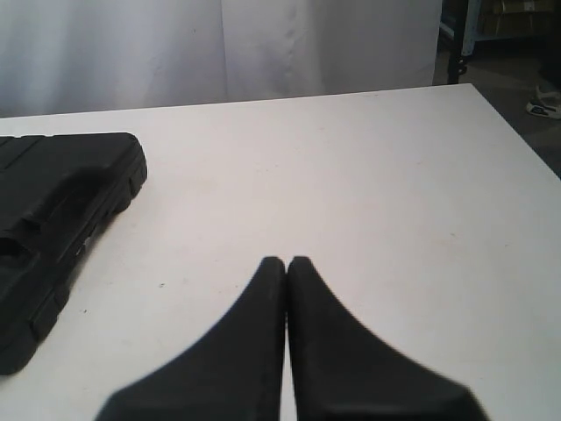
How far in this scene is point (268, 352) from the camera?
70mm

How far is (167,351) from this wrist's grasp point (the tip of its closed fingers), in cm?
22.4

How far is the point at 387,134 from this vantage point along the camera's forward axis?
55.0cm

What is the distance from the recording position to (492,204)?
421 millimetres

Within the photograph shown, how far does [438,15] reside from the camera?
30.15 inches

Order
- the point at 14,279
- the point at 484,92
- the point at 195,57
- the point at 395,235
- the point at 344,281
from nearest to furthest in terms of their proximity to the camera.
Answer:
the point at 14,279, the point at 344,281, the point at 395,235, the point at 195,57, the point at 484,92

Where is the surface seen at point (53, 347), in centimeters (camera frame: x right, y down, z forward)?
(-16.7, 11.4, 32.3)

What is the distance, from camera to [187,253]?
1.295ft

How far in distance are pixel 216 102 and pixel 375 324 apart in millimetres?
585

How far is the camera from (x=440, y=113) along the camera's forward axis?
587 millimetres

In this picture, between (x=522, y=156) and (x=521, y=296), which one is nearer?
(x=521, y=296)

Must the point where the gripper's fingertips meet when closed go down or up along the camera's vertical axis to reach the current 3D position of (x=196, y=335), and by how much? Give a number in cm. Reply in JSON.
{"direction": "down", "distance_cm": 7.2}

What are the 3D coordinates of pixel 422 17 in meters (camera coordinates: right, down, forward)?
(0.251, -0.308, 0.766)

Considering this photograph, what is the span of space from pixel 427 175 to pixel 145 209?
30.4 centimetres

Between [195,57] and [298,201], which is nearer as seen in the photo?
[298,201]

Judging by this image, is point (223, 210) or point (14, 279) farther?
point (223, 210)

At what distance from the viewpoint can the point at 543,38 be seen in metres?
2.48

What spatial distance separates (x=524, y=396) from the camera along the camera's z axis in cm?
26.7

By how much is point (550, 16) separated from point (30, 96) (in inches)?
104.51

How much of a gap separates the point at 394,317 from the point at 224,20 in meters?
0.59

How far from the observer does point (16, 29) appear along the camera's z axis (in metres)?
0.75

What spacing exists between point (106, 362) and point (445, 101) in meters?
0.53

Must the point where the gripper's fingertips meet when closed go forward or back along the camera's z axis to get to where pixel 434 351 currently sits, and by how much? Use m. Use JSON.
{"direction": "forward", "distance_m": 0.177}

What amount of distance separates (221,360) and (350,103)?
0.60 m

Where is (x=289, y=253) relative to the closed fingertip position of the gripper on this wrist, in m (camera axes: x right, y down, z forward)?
(0.008, 0.020, 0.266)

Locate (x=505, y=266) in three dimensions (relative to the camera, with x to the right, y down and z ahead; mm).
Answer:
(184, 60, 355)

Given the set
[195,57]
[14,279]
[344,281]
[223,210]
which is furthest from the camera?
[195,57]
